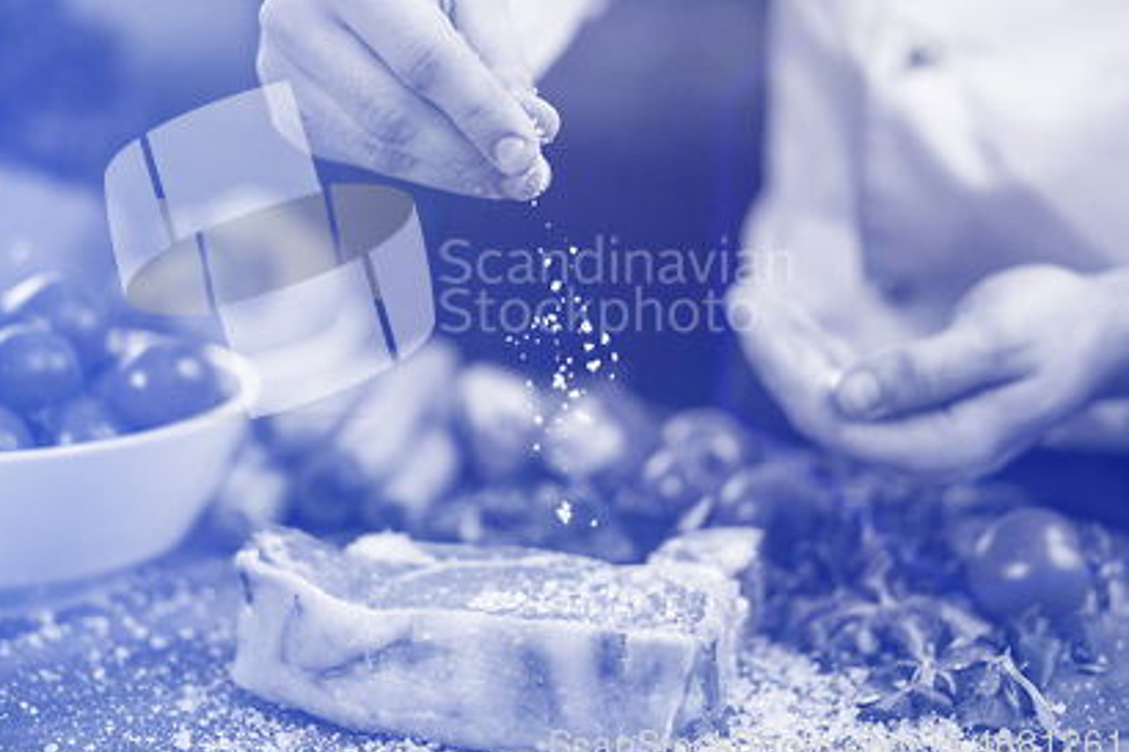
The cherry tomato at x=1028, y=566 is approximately 0.039 m in width.
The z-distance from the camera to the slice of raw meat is 0.506 m.
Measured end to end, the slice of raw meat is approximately 0.146 m.
